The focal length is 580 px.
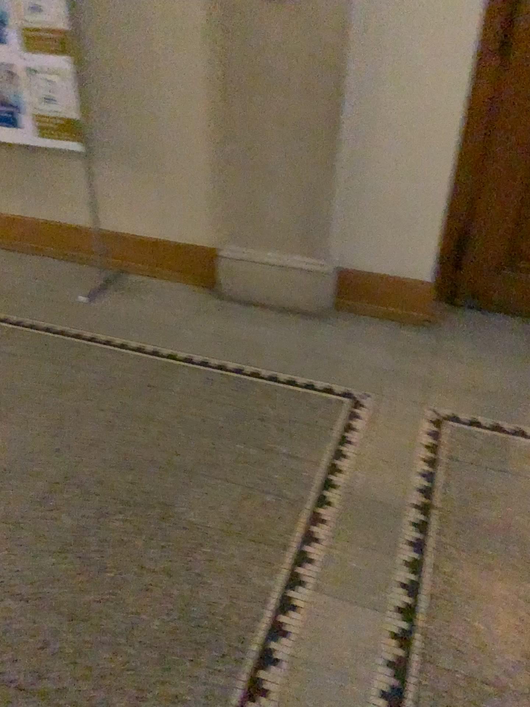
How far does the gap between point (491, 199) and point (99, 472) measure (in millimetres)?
2222

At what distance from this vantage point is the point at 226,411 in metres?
2.32

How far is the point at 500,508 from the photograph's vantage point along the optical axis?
1.94 m

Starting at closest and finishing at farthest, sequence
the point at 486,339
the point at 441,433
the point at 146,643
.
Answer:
the point at 146,643 < the point at 441,433 < the point at 486,339

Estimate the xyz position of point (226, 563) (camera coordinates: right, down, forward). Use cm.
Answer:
(-11, 63, 169)

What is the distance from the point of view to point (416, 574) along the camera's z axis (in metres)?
1.68

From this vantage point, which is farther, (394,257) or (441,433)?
(394,257)

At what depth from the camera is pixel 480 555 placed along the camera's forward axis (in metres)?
1.76

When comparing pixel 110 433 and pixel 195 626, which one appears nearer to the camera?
pixel 195 626

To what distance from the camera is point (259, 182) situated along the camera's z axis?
9.35 feet

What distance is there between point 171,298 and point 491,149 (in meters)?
1.77

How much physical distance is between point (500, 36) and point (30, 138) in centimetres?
227

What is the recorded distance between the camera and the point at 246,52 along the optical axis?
260 cm

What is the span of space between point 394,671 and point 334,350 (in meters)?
1.52

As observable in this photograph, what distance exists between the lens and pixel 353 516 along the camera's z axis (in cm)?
186

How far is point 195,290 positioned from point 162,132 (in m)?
0.85

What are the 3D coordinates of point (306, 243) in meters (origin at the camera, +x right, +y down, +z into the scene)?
(0.21, -0.51, 2.92)

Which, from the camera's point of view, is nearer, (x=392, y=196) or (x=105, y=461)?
(x=105, y=461)

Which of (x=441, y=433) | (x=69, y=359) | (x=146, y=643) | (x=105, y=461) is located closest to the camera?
(x=146, y=643)

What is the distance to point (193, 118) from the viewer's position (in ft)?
9.60

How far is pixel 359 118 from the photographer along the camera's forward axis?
8.67 feet

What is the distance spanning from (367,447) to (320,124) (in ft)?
4.74

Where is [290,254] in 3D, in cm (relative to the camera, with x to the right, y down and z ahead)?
(13, -47, 297)
